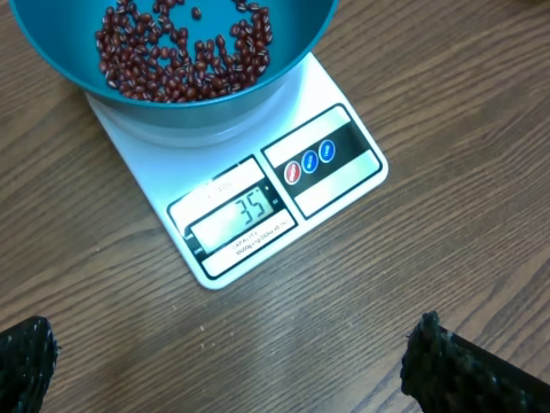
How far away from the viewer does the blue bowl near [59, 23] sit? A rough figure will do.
207mm
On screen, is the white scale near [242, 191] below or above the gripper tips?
above
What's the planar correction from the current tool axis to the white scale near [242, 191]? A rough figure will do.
4mm right, then 25mm down
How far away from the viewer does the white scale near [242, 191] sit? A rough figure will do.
243mm
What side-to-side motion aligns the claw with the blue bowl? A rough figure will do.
100mm left
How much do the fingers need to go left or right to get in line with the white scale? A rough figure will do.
4mm right
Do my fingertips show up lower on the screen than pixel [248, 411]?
no
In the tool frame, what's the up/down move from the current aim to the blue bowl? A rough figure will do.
74mm up
